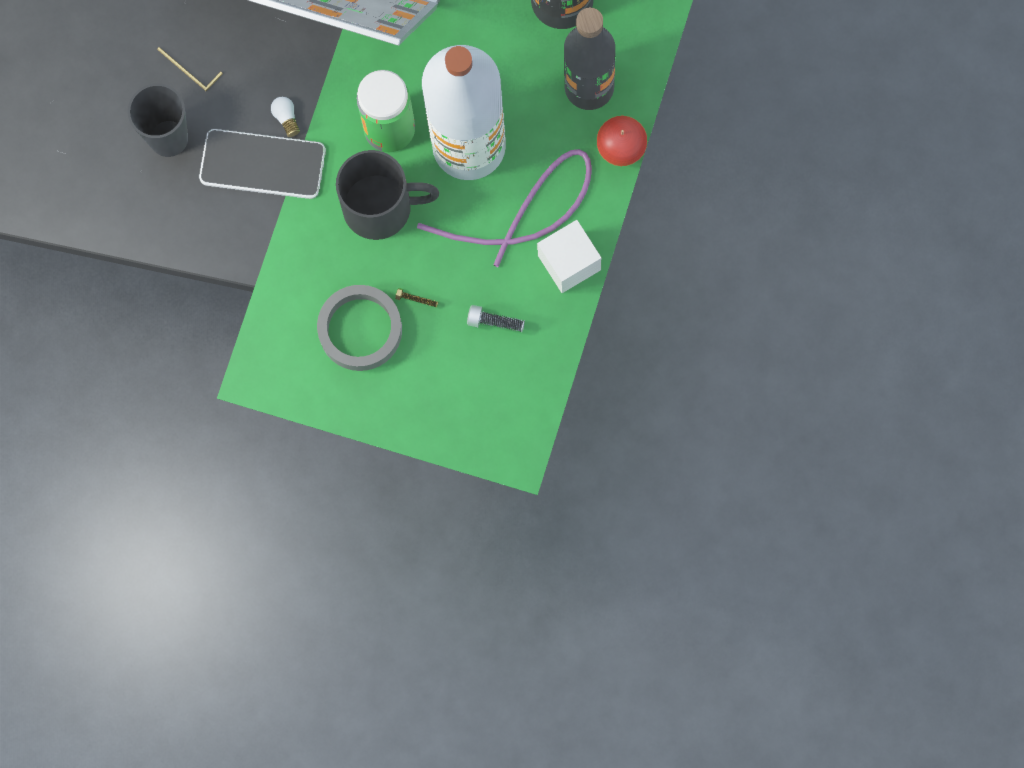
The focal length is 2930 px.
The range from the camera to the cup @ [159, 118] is 3.51 m.
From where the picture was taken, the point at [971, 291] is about 4.10 m away.
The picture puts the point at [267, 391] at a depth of 3.45 m.
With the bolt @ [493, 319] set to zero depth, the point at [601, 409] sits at 0.64 m.
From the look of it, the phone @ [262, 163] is 3.50 m from the camera.
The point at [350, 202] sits 3.49 m from the camera.
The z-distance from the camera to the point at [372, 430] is 3.43 m.
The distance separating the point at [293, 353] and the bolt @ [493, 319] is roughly 0.24 m.
